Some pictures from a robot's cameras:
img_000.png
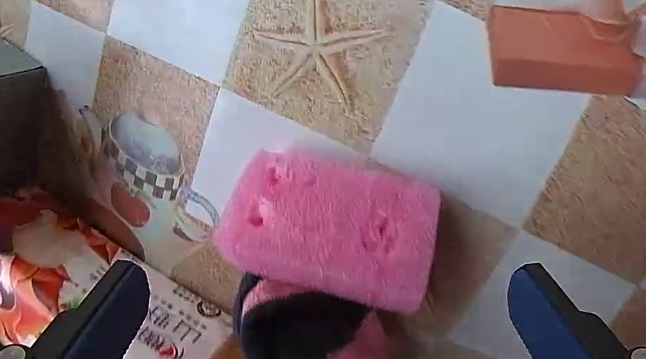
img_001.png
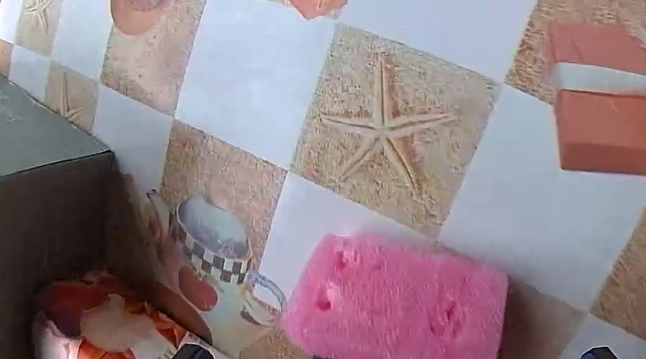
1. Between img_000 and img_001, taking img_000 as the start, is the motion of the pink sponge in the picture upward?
No.
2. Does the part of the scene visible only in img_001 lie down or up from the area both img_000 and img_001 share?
Up.
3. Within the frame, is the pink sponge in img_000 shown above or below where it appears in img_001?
Above.
